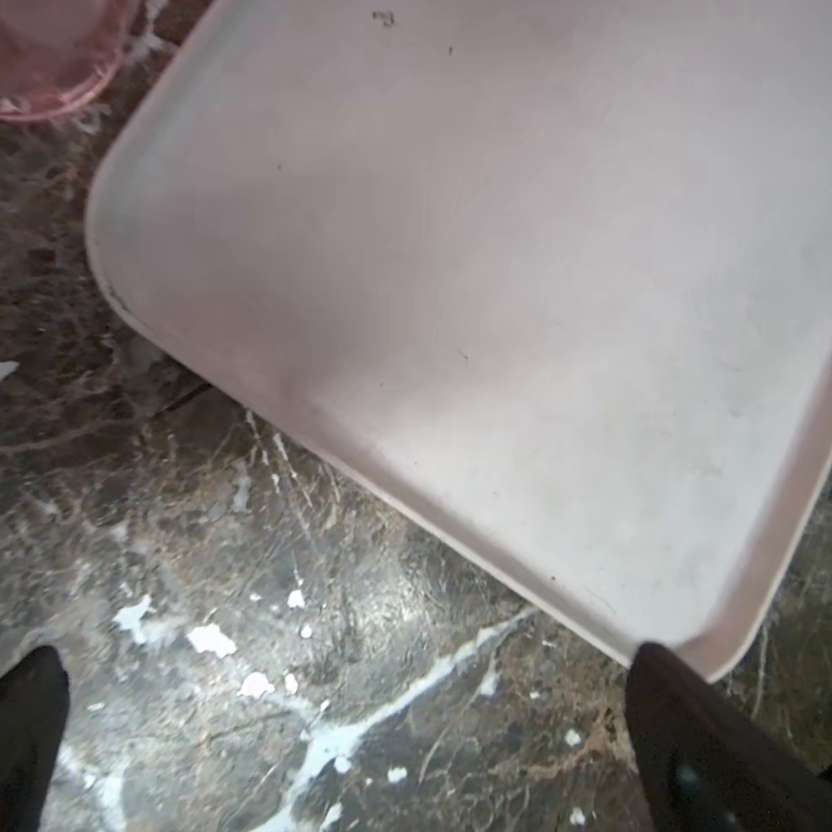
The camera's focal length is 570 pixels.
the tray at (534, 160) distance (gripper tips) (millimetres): 177
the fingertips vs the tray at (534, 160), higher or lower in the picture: lower
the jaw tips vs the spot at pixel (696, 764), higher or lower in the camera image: higher
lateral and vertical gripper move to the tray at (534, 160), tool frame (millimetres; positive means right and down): [70, -52]
